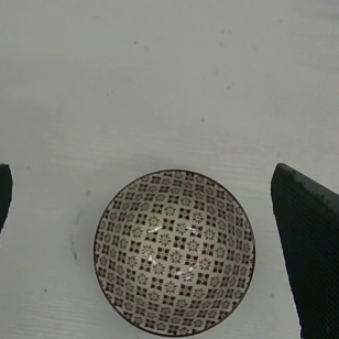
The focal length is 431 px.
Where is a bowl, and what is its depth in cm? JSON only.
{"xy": [174, 252], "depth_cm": 35.6}
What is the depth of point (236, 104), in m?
0.411
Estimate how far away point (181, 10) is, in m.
0.437
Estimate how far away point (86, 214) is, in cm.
38.8
